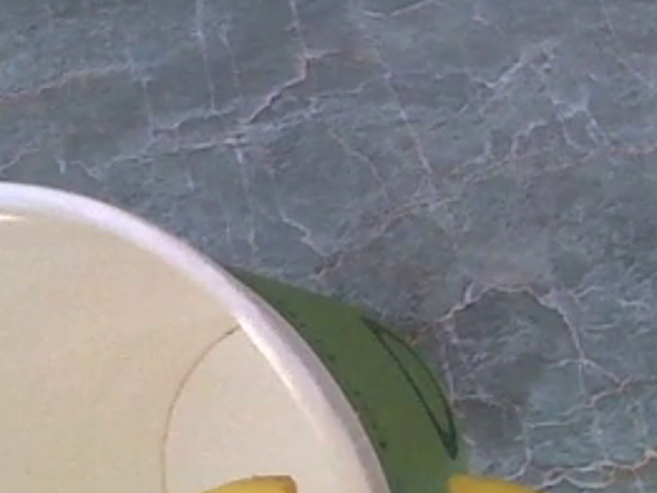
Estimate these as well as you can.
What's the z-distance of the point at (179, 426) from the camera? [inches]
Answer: 7.2 inches, roughly.
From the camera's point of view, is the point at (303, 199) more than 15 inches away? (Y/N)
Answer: N
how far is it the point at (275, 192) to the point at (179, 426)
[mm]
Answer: Somewhere around 52 millimetres.
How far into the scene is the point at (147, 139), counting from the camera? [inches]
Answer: 8.5 inches, roughly.
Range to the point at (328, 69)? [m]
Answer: About 0.203 metres from the camera.
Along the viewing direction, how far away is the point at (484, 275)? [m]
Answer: Depth: 0.192 metres.
